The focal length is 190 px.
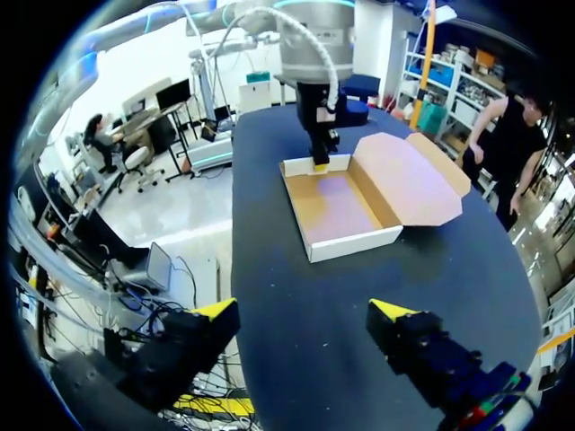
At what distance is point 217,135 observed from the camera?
1479mm

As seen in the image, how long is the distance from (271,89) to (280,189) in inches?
113.12

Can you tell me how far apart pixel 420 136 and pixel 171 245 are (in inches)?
58.95

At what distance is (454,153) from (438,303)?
2.940m

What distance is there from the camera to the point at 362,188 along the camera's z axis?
33.9 centimetres

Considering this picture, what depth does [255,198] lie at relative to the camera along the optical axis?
33.9 cm

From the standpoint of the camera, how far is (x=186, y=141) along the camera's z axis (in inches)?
73.41

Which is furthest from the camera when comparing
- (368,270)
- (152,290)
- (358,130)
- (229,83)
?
(229,83)

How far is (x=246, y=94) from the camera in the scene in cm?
216.5

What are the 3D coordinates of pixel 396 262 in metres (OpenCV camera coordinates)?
(0.147, 0.049, 0.259)

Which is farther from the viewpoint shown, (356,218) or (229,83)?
(229,83)

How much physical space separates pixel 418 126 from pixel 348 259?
114.09 inches

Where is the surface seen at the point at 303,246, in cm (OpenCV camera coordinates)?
(0.4, 2.4, 27.7)

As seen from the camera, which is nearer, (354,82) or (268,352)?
(268,352)

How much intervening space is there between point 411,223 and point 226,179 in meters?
1.631

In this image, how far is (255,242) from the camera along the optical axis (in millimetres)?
281

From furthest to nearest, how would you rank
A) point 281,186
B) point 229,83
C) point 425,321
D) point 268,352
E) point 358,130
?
point 229,83, point 358,130, point 281,186, point 268,352, point 425,321

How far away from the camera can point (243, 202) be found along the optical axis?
1.098ft

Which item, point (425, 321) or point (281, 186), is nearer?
point (425, 321)

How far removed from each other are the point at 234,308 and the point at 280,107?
0.822 metres

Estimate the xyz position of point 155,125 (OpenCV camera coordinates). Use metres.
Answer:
(-1.938, -1.412, 1.664)

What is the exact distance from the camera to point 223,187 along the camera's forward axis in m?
1.509

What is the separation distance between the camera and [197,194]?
1464mm
